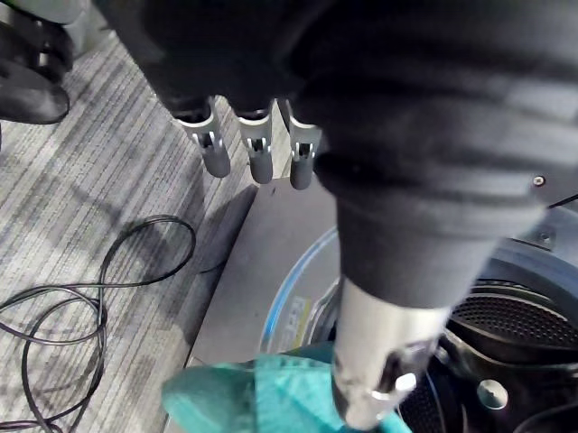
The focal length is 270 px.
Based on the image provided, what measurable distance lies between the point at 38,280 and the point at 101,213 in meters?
0.12

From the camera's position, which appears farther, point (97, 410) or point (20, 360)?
point (97, 410)

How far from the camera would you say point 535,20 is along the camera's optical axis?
1.41 inches

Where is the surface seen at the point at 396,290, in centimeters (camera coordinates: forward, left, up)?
(6.4, -2.4, -1.6)

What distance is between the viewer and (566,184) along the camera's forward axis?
22.0cm

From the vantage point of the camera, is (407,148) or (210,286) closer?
(407,148)

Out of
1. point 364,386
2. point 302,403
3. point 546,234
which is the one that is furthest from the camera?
point 546,234

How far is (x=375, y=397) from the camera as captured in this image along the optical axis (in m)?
0.09

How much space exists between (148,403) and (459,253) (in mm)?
602

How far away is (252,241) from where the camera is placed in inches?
20.89

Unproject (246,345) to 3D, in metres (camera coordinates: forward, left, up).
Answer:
(0.432, 0.080, -0.194)

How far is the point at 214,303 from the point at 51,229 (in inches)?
10.86

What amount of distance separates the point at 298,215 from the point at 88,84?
370 mm

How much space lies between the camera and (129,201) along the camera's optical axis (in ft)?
1.45

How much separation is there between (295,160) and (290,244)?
0.31 m

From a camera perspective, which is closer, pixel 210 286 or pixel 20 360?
pixel 20 360

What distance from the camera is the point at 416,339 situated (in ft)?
0.24

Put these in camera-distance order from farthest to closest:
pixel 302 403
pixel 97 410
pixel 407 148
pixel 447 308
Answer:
pixel 97 410 > pixel 302 403 > pixel 447 308 > pixel 407 148

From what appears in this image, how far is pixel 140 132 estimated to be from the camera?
1.473 feet

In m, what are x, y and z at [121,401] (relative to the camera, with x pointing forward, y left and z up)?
(0.449, 0.290, -0.295)

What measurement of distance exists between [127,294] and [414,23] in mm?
524

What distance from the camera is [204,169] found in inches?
20.95

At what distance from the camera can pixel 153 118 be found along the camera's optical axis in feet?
1.52
